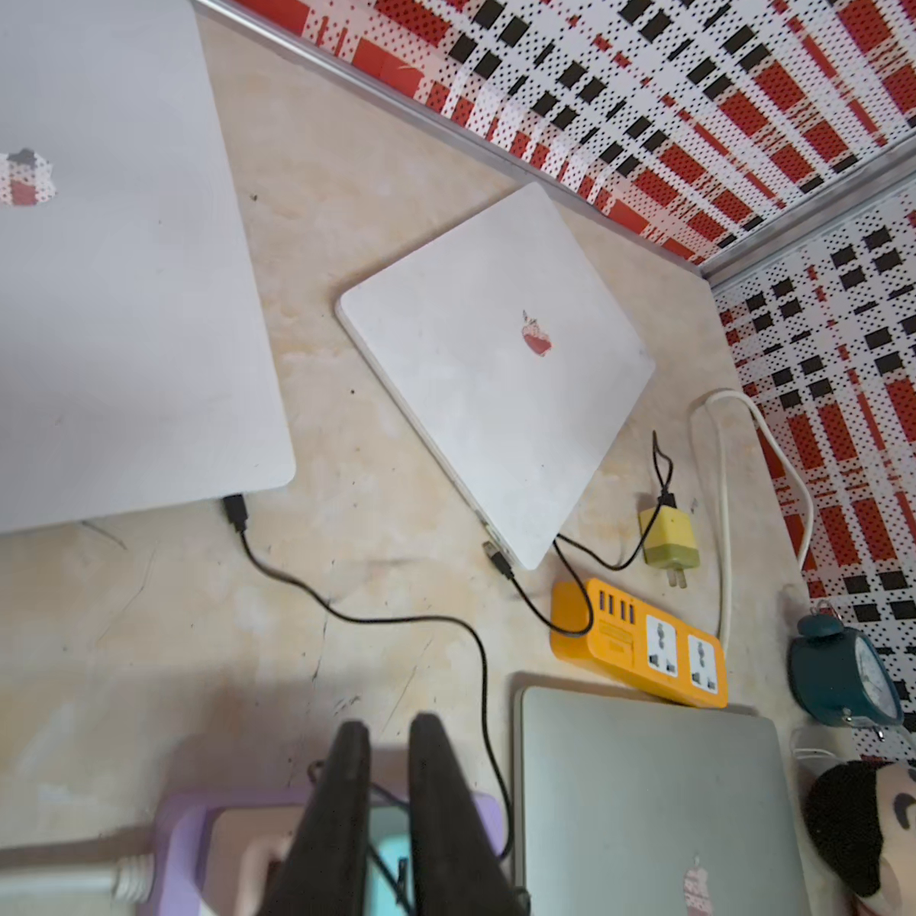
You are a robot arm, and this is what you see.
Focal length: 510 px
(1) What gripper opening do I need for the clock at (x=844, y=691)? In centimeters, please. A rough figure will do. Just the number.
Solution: 8
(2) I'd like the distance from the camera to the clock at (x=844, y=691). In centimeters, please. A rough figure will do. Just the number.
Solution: 47
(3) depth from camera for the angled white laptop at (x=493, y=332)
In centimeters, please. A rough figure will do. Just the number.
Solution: 40
